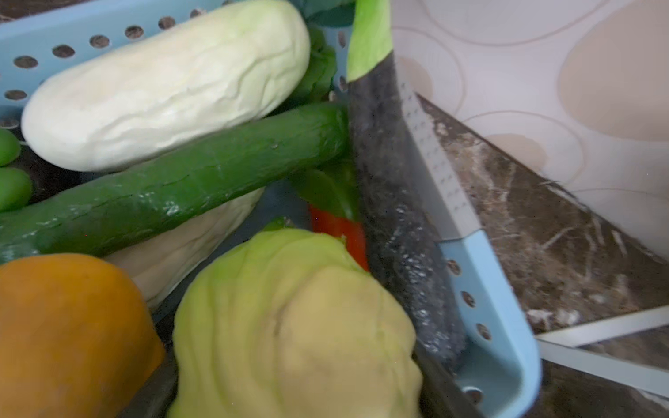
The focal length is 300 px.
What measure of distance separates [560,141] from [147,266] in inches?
11.43

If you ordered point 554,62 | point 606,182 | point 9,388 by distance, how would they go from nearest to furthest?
point 9,388, point 554,62, point 606,182

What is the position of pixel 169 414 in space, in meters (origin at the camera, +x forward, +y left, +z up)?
(0.067, 0.039, -0.045)

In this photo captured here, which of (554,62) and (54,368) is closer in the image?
(54,368)

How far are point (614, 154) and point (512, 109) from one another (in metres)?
0.074

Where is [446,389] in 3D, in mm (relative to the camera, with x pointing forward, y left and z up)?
(78, -26, -40)

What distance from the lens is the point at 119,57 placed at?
0.344 ft

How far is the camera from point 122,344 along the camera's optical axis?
0.082 m

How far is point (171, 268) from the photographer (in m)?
0.129

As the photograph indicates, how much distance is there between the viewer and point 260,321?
2.75 inches

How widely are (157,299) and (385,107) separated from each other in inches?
5.07

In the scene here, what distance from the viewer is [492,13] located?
0.188 meters

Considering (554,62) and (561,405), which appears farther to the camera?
(561,405)

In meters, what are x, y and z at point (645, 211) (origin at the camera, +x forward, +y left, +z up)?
(0.270, -0.243, 0.000)

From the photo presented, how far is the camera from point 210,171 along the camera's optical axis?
0.116 m

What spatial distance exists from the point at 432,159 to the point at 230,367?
0.113 meters

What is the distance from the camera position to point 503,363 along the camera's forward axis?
0.142 m

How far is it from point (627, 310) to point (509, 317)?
20.4cm

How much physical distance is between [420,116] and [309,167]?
0.179 feet

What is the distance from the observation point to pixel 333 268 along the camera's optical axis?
0.079m

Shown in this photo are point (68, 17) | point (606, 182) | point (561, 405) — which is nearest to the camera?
point (68, 17)

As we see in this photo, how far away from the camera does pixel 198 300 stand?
7.7 centimetres

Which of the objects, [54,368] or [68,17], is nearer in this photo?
[54,368]
